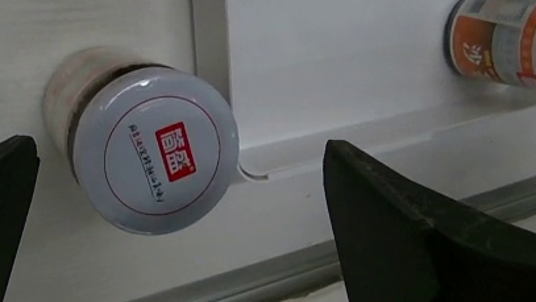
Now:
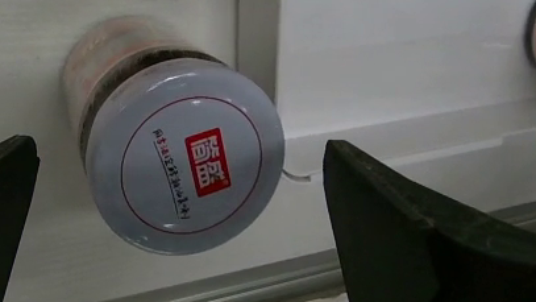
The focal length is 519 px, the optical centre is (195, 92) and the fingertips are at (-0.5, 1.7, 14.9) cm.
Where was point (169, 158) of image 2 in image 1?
[143, 149]
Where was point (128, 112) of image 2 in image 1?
[107, 112]
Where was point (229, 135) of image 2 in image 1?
[192, 127]
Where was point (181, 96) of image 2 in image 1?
[149, 96]
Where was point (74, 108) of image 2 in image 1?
[58, 123]
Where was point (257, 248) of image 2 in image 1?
[228, 253]
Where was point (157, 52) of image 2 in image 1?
[127, 65]
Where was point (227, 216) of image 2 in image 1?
[195, 199]
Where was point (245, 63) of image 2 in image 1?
[203, 81]
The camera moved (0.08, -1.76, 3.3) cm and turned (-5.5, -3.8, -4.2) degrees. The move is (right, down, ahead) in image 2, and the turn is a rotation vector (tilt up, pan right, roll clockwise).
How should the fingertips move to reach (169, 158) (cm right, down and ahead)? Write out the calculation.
Match in image 1: (143, 149)
Lens distortion: small
Without the rotation = (143, 149) rotated by (5.5, 3.8, 4.2) degrees = (176, 96)
Disparity in y = 96 - 158 = -62 px
Pixels from centre = 96 - 92 = 4 px
Depth = (focal length · move down - pixels from centre · move ahead) / disparity = (519 · (-1.76) - 4 · 3.3) / (-62) = (-913.44 - 13.2) / (-62) = -926.64 / (-62) = 14.9 cm
Right of the camera = (x - centre x) · depth / focal length = (169 - 195) · 14.9 / 519 = -0.7 cm
Down from the camera = (y - centre y) · depth / focal length = (158 - 92) · 14.9 / 519 = 1.9 cm
Offset = (right, down, depth) - fingertips = (-0.7, 1.9, 14.9) - (-0.5, 1.7, 14.9) = (-0.2, 0.2, 0.0) cm
Would the fingertips close on that exact spot? yes
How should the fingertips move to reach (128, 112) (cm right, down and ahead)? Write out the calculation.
Match in image 1: (107, 112)
Lens distortion: small
Without the rotation = (107, 112) rotated by (5.5, 3.8, 4.2) degrees = (143, 57)
Disparity in y = 57 - 112 = -55 px
Pixels from centre = 57 - 92 = -35 px
Depth = (focal length · move down - pixels from centre · move ahead) / disparity = (519 · (-1.76) - (-35) · 3.3) / (-55) = (-913.44 - (-115.5)) / (-55) = -797.94 / (-55) = 14.5 cm
Right of the camera = (x - centre x) · depth / focal length = (128 - 195) · 14.5 / 519 = -1.9 cm
Down from the camera = (y - centre y) · depth / focal length = (112 - 92) · 14.5 / 519 = 0.6 cm
Offset = (right, down, depth) - fingertips = (-1.9, 0.6, 14.5) - (-0.5, 1.7, 14.9) = (-1.4, -1.1, -0.4) cm
Would the fingertips close on that exact spot? maybe
